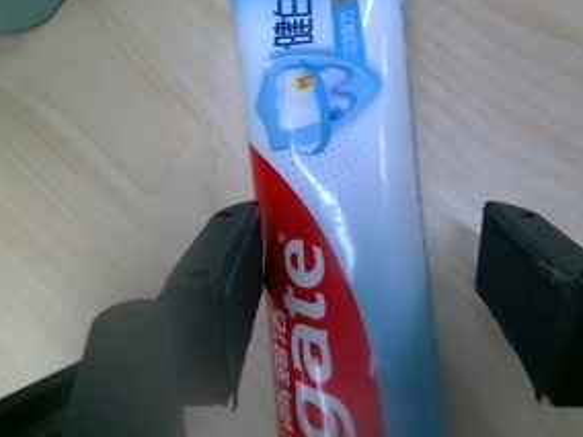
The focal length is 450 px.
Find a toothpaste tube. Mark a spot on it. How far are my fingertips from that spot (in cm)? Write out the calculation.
Where the fingertips would meet: at (366, 241), depth: about 11.2 cm
Toothpaste tube: at (315, 7), depth: about 11.5 cm
Forward = object depth - fingertip depth = 11.5 - 11.2 = 0.3 cm
Right of the fingertips: about -1.3 cm
Down from the fingertips: about -6.0 cm
Distance = sqrt(forward^2 + right^2 + down^2) = sqrt(0.3^2 + (-1.3)^2 + (-6.0)^2) = 6.1 cm
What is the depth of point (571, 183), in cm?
11.9
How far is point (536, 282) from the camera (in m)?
0.075
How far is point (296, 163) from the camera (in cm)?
10.3
